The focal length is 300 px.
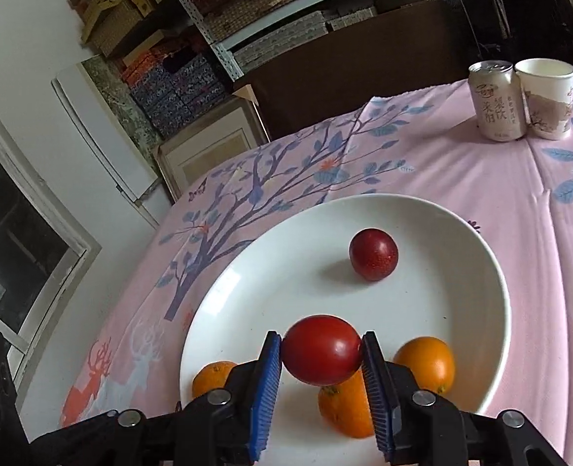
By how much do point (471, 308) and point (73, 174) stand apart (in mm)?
1536

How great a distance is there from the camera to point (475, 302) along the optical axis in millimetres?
163

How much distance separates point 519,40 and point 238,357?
1.136m

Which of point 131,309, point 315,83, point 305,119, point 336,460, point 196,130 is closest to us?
point 336,460

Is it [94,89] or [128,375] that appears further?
[94,89]

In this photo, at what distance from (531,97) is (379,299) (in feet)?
0.923

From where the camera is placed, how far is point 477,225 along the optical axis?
224 mm

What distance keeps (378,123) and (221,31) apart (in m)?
0.956

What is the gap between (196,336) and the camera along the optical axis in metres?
0.260

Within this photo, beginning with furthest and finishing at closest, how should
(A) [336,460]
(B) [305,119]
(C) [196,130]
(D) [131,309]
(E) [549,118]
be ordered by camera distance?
(C) [196,130]
(B) [305,119]
(D) [131,309]
(E) [549,118]
(A) [336,460]

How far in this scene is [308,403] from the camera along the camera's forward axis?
187 mm

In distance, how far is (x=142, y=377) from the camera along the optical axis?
0.314m

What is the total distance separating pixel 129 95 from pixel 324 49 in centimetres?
109.1

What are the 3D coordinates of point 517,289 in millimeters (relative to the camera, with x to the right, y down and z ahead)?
(159, 36, 164)

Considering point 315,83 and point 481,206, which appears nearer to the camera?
point 481,206

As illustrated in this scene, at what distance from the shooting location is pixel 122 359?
0.358m

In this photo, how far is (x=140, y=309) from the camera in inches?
16.65

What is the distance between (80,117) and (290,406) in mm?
1573

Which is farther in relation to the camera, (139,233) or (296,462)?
(139,233)

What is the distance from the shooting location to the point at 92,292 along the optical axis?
1141 mm

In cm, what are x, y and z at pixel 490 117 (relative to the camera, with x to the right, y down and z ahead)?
(22.6, -14.0, 27.2)

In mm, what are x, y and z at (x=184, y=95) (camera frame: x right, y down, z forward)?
(-518, -690, 1346)

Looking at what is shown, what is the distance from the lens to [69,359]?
3.123 ft
